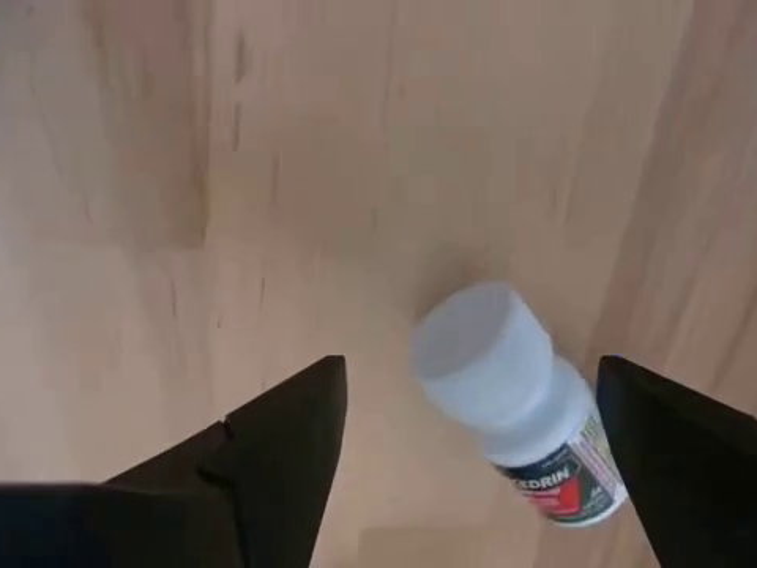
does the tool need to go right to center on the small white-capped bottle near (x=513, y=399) yep
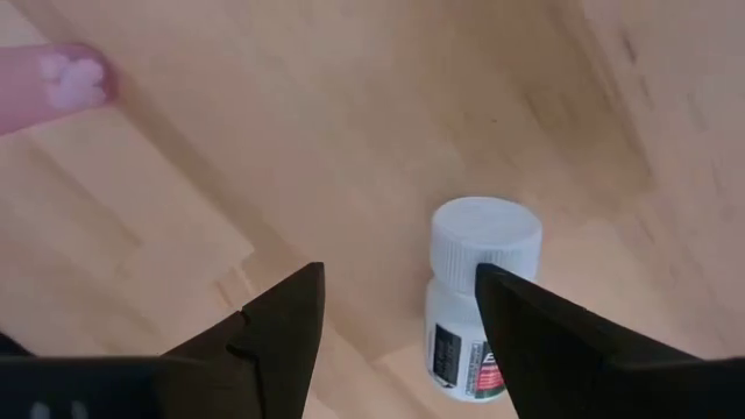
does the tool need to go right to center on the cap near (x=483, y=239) yep
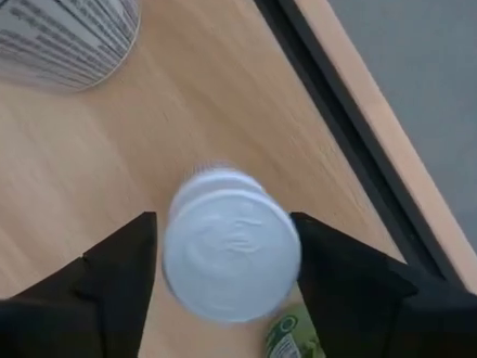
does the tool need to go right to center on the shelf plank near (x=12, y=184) nope
